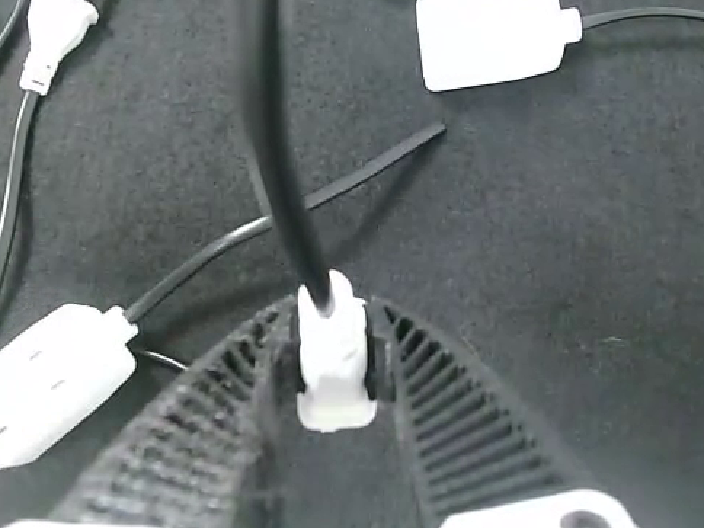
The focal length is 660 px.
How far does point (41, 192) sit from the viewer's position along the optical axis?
243 millimetres

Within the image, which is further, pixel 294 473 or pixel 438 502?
pixel 294 473

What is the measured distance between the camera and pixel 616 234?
0.702 feet

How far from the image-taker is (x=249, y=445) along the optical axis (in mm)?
93

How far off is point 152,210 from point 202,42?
0.223 ft

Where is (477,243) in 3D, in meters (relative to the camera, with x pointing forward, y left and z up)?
(0.219, -0.042, 0.007)

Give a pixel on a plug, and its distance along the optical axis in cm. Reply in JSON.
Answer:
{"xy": [329, 355], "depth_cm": 12.0}

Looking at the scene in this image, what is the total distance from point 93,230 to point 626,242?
18.2cm

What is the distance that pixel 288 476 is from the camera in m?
0.210

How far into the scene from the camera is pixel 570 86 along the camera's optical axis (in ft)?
0.749

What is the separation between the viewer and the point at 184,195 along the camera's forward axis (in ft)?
0.774

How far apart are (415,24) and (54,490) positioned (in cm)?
20.0

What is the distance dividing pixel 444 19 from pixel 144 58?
115mm

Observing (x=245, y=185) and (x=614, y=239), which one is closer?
(x=614, y=239)

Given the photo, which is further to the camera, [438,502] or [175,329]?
[175,329]

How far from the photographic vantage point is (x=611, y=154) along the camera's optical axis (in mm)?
221

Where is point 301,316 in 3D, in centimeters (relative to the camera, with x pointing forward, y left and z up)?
(12.2, 0.9, -1.0)

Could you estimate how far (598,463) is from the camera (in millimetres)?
199
